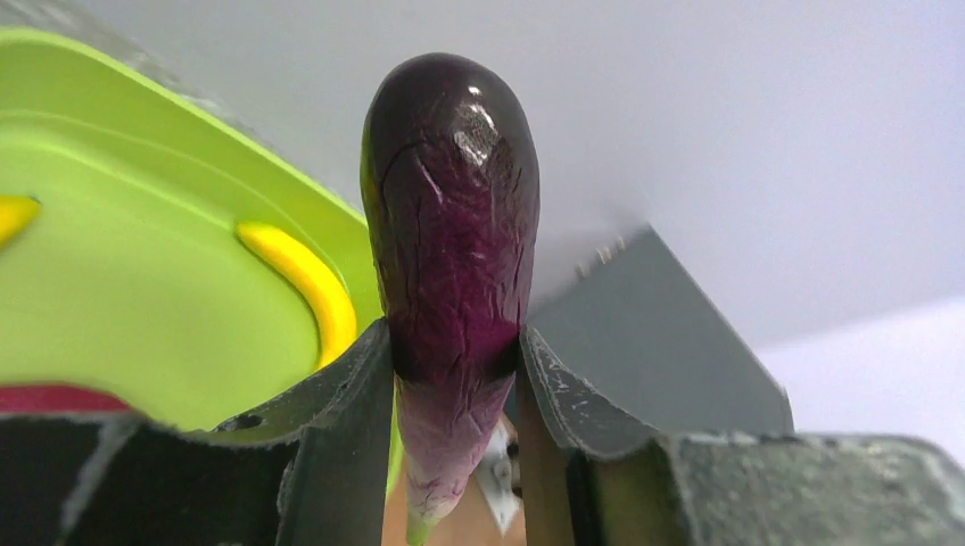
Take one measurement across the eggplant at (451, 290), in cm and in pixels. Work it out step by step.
True size ≈ 4.0 cm
Edges: (382, 300), (531, 280)
Size in pixels = √((531 - 382)² + (300 - 280)²) = 150 px
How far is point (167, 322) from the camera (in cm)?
37.5
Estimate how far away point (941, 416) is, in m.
0.751
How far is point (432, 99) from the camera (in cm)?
10.4
